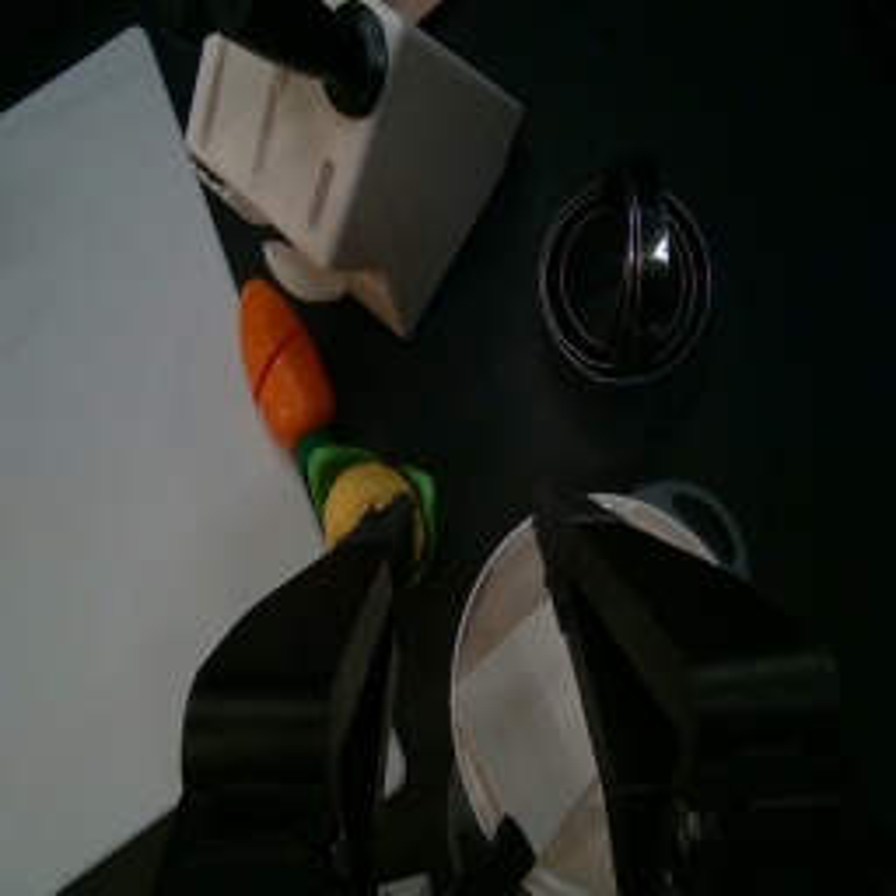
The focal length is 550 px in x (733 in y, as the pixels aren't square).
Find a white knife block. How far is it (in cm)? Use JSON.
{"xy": [386, 201], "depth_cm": 20.6}
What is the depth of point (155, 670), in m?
0.271
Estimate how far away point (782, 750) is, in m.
0.072
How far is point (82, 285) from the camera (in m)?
0.321
